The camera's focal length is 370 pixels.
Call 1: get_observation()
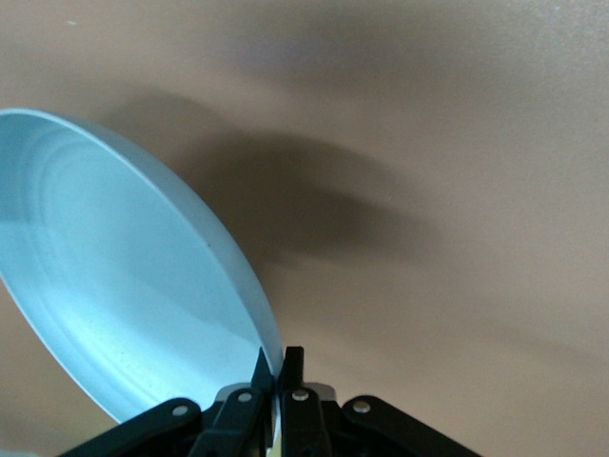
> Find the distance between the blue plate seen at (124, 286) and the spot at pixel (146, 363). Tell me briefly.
About 2.0 in.
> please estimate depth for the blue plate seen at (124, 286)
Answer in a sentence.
The depth is 7.3 in.
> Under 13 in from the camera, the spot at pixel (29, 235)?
Yes.
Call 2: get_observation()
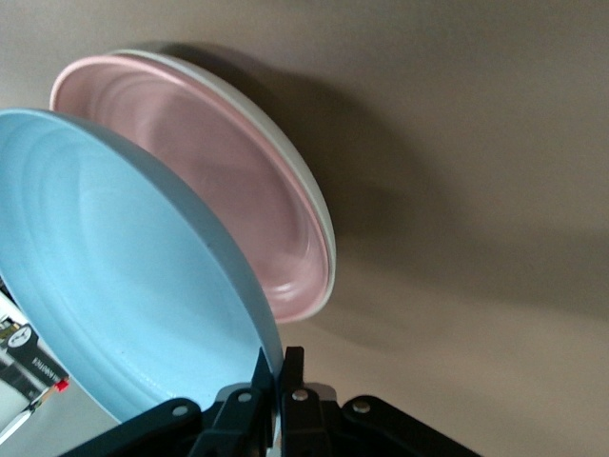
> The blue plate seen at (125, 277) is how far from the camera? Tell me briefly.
Approximately 7.9 in.
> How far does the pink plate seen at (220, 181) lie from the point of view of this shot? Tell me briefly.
Looks like 8.8 in.
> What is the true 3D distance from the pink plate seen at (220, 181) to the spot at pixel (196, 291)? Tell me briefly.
About 3.0 in, straight-line.
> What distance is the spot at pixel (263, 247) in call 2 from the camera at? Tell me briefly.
9.5 in from the camera.
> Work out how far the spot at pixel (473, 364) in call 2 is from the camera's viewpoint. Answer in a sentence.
The depth is 9.2 in.
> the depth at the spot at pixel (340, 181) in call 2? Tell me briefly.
Maybe 7.8 in.
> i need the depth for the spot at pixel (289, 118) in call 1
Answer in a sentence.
I'd say 7.9 in.
